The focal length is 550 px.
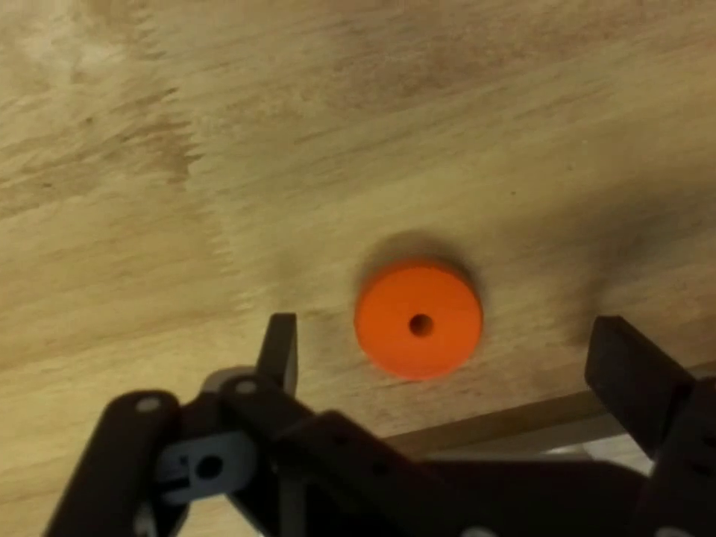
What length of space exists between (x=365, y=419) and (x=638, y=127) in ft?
0.391

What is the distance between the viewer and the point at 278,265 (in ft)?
0.547

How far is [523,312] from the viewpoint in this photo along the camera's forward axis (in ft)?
0.553

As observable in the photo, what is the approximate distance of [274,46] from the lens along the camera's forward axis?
0.149 m

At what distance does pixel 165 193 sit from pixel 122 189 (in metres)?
0.013

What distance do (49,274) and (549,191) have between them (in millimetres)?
154

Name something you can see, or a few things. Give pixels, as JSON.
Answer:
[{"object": "orange ring", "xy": [418, 319]}]

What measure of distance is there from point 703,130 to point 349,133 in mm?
96

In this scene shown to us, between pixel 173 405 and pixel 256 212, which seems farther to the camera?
pixel 256 212

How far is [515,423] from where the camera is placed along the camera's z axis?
0.589ft

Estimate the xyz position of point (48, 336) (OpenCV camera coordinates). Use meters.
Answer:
(-0.101, 0.022, 0.176)

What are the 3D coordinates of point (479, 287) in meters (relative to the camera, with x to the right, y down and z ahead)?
(0.037, 0.006, 0.167)

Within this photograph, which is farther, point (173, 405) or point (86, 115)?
point (86, 115)

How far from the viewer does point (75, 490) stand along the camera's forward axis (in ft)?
0.274

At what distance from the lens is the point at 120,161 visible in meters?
0.159

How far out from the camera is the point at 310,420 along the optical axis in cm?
9.6

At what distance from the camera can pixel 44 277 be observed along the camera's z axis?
170 millimetres

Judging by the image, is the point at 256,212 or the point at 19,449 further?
the point at 19,449
